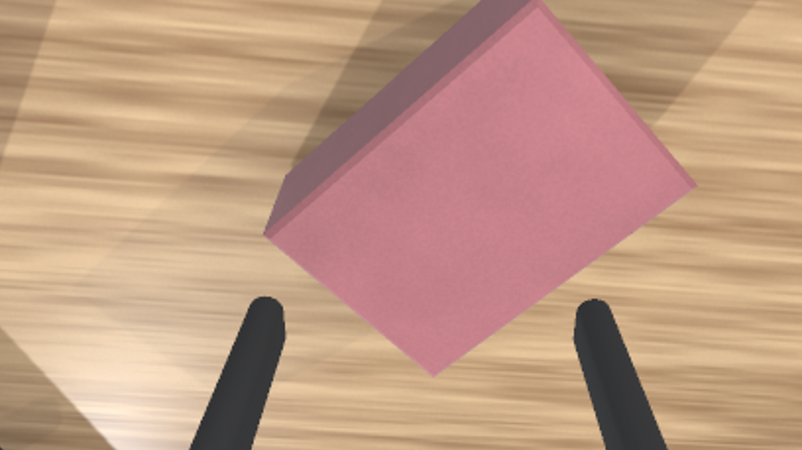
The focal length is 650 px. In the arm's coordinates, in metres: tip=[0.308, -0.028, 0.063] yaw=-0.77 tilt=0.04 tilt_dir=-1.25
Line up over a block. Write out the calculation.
Block: at (474, 181)
Going straight down, the gripper lands at: (424, 215)
Error right in the picture ≈ 0.011 m
Error up in the picture ≈ 0.008 m
Picture right, in the arm's axes = (cos(yaw), sin(yaw)) = (cos(-0.77), sin(-0.77)) = (0.718, -0.696)
Picture up, in the arm's axes = (-sin(yaw), cos(yaw)) = (0.696, 0.718)
Move = error right × picture right + error up × picture up = 0.011 × (0.718, -0.696) + 0.008 × (0.696, 0.718) = (0.013, -0.002) m
New position = tip + move = (0.308, -0.028) + (0.013, -0.002) = (0.321, -0.030) m
Length of the move = √(0.013² + (-0.002)²) = 0.013 m
Lined up before moving (within 0.02 m)? 0.013 < 0.02, so yes
